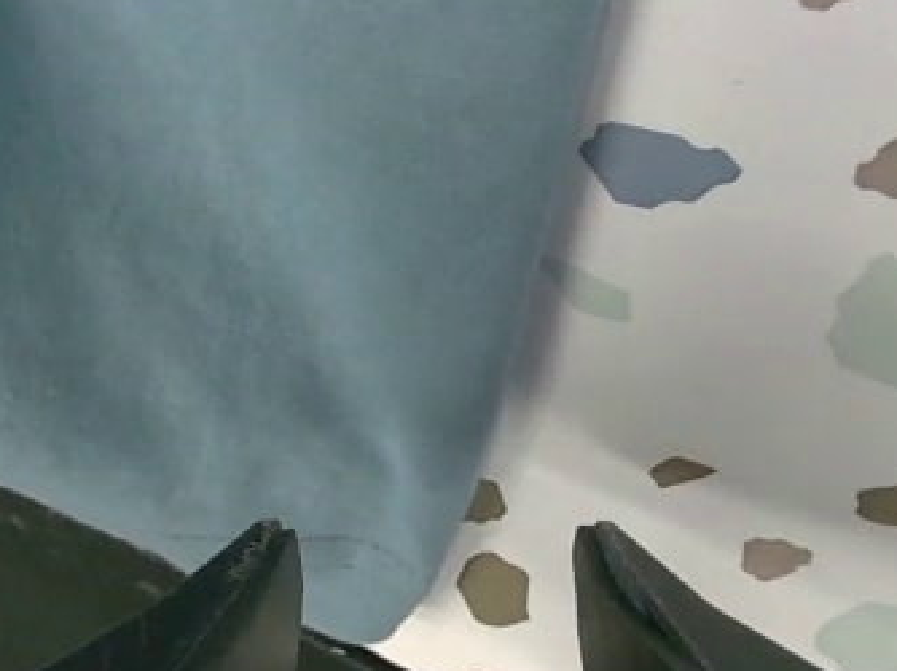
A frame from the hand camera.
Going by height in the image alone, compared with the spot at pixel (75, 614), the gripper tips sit higher.
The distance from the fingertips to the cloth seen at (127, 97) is 79 millimeters.
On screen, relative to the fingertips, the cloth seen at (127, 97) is higher.
